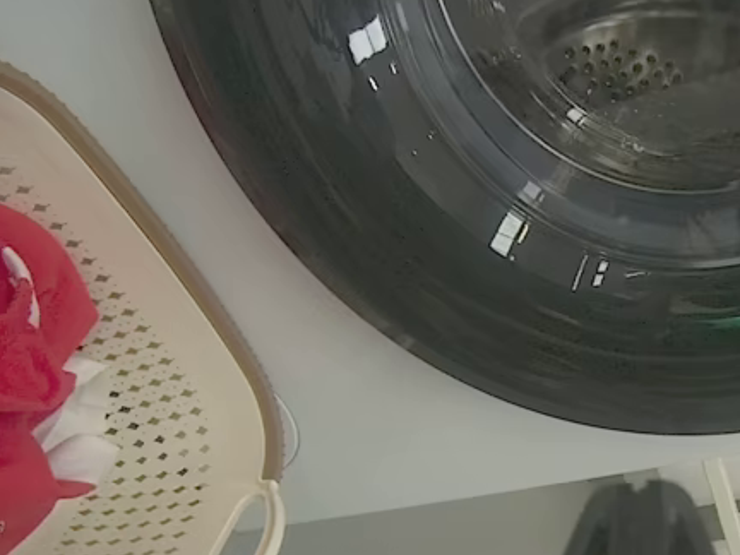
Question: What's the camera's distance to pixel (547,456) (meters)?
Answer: About 0.569 m.

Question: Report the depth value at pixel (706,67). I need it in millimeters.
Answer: About 452 mm.

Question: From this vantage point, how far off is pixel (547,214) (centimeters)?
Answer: I'd say 49.3 cm.

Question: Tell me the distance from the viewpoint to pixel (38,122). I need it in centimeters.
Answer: About 52.4 cm from the camera.

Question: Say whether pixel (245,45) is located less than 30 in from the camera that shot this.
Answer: yes

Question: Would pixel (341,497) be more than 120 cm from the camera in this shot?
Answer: no

